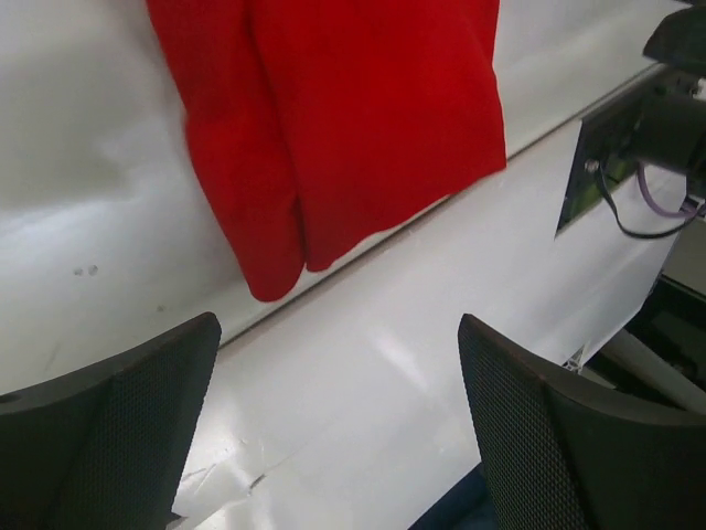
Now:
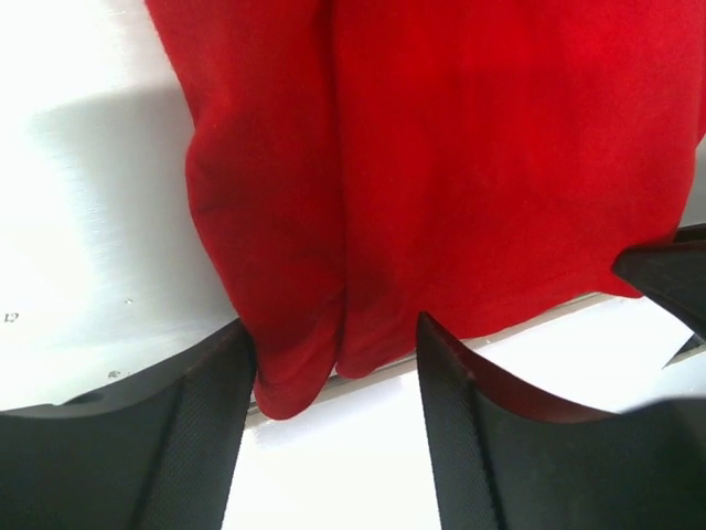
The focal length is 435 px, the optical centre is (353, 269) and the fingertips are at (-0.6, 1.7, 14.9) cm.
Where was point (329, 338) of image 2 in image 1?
[294, 240]
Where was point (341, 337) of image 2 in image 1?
[303, 241]
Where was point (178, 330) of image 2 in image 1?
[199, 263]
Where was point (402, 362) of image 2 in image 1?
[355, 259]
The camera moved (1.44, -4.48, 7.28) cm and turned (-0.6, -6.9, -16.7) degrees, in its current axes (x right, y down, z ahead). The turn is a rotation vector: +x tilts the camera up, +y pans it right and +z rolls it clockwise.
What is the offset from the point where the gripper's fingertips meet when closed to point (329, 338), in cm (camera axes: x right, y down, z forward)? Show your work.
Same point in image 1: (294, 240)
Lens distortion: small
With the camera's turn undone = (294, 240) rotated by (0.6, 6.9, 16.7) degrees = (357, 228)
Shift in y = 228 - 338 = -110 px
Pixels from centre = 228 - 269 = -41 px
Depth = (focal length * move down - pixels from centre * move ahead) / shift = (435 * (-4.48) - (-41) * 7.28) / (-110) = (-1948.8 - (-298.48)) / (-110) = -1650.32 / (-110) = 15.0 cm
Right of the camera = (x - centre x) * depth / focal length = (329 - 353) * 15.0 / 435 = -0.8 cm
Down from the camera = (y - centre y) * depth / focal length = (338 - 269) * 15.0 / 435 = 2.4 cm
From the fingertips = (right, down, depth) - fingertips = (-0.8, 2.4, 15.0) - (-0.6, 1.7, 14.9) = (-0.2, 0.7, 0.1) cm
Between the fingers? yes
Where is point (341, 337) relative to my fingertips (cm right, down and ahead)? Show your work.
Same point in image 1: (303, 241)
Lens distortion: small
With the camera's turn undone = (303, 241) rotated by (0.6, 6.9, 16.7) degrees = (366, 231)
Shift in y = 231 - 337 = -106 px
Pixels from centre = 231 - 269 = -38 px
Depth = (focal length * move down - pixels from centre * move ahead) / shift = (435 * (-4.48) - (-38) * 7.28) / (-106) = (-1948.8 - (-276.64)) / (-106) = -1672.16 / (-106) = 15.8 cm
Right of the camera = (x - centre x) * depth / focal length = (341 - 353) * 15.8 / 435 = -0.4 cm
Down from the camera = (y - centre y) * depth / focal length = (337 - 269) * 15.8 / 435 = 2.5 cm
From the fingertips = (right, down, depth) - fingertips = (-0.4, 2.5, 15.8) - (-0.6, 1.7, 14.9) = (0.2, 0.8, 0.9) cm
Between the fingers? maybe
